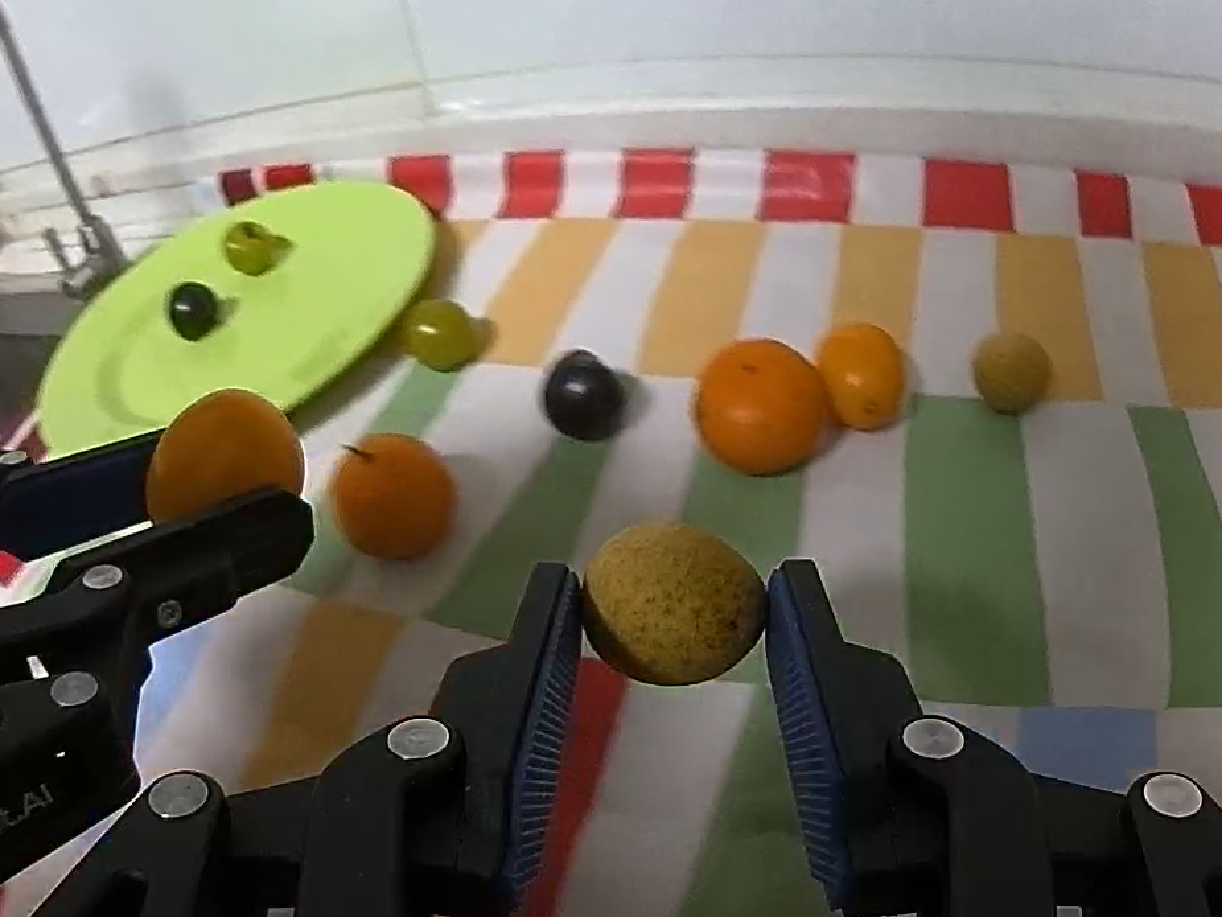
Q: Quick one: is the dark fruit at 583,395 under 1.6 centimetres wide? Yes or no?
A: no
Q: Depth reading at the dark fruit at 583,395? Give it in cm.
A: about 26.6 centimetres
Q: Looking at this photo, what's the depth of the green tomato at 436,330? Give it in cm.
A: about 30.6 centimetres
